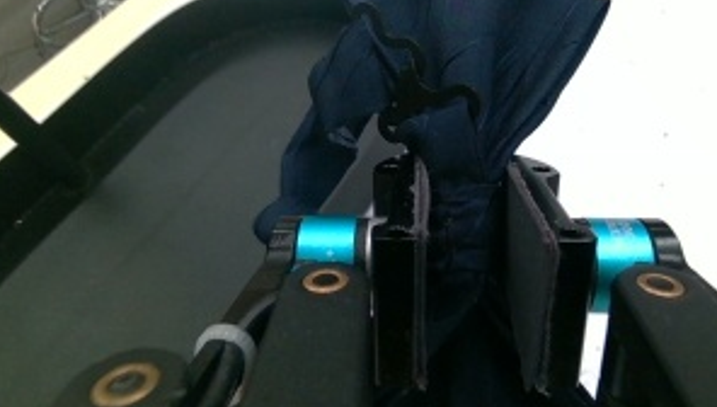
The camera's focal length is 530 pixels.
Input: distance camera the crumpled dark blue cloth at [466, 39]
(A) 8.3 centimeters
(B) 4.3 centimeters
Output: A
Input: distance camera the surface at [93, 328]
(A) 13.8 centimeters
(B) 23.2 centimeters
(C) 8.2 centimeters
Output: B
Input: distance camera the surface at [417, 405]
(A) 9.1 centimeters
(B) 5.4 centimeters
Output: A
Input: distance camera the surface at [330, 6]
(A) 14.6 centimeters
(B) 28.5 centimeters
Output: B
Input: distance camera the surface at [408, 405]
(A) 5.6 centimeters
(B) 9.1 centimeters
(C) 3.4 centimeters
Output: B
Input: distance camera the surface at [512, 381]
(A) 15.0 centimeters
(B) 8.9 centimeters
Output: B
